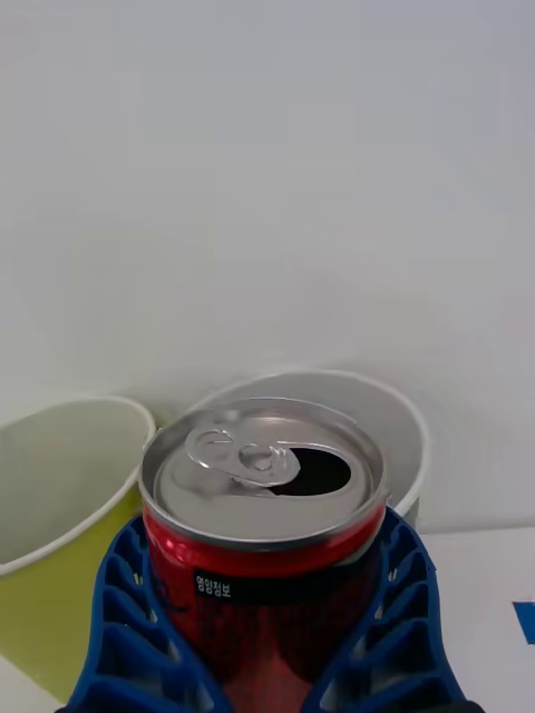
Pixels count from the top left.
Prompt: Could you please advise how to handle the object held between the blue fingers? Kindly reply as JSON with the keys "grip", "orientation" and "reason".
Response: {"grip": "gentle but secure", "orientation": "upright", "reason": "The can is open, so any liquid left inside could spill, and its thin sides could be dented by squeezing."}

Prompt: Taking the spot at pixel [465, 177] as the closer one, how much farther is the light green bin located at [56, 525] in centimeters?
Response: The distance from the camera to the light green bin located at [56, 525] exceeds that to the spot at pixel [465, 177] by 12.6 cm.

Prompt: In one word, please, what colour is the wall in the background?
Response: White

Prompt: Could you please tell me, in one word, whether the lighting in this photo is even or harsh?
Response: Even

